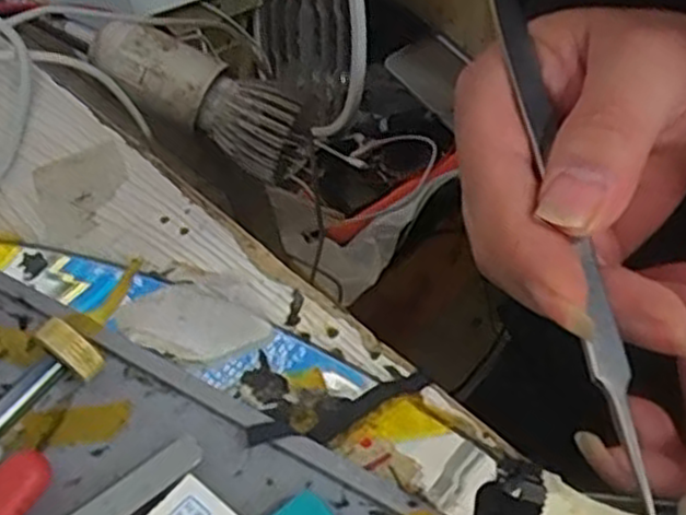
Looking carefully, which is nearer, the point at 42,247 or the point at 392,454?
the point at 392,454

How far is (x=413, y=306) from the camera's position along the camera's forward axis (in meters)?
0.98

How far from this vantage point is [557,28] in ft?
0.76

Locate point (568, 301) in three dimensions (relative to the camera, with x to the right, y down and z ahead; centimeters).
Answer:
(5.1, 1.0, 17.9)

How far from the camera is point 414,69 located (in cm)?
89.0

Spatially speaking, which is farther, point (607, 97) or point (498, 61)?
point (498, 61)

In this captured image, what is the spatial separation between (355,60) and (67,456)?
700mm

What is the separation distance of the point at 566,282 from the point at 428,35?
31.50 inches

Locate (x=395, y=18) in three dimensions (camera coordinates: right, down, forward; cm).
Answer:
(6.4, -29.2, 98.2)

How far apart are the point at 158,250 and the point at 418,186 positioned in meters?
0.60

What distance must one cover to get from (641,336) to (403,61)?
2.443 feet

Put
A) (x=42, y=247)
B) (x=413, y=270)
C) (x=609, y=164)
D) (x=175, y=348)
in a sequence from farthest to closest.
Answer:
(x=413, y=270), (x=42, y=247), (x=175, y=348), (x=609, y=164)

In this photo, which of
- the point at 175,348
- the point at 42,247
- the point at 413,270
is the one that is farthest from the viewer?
the point at 413,270

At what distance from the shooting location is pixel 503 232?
192 mm

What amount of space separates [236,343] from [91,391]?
0.130ft

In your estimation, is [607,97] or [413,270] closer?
[607,97]

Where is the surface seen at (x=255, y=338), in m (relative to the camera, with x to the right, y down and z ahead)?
(-0.024, 0.022, 0.224)

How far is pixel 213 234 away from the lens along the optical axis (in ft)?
0.83

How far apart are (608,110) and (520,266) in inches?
1.83

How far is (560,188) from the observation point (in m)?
0.19

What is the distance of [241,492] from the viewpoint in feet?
0.63

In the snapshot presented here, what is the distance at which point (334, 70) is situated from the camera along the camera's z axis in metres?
0.89

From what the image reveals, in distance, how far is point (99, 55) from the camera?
360 millimetres
